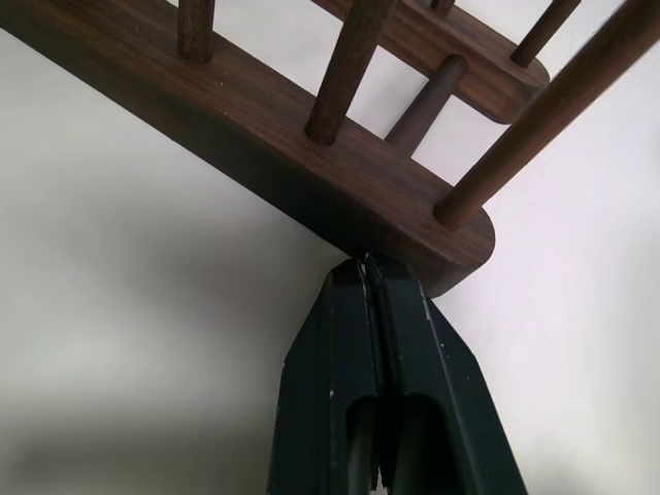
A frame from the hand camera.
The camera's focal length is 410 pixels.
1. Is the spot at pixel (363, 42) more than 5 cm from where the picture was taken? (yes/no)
Yes
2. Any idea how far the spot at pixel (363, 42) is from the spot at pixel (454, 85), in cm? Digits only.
10
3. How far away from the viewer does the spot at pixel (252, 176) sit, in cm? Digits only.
10
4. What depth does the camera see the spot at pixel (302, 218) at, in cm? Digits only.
10
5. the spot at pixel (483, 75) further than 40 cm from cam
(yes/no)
No
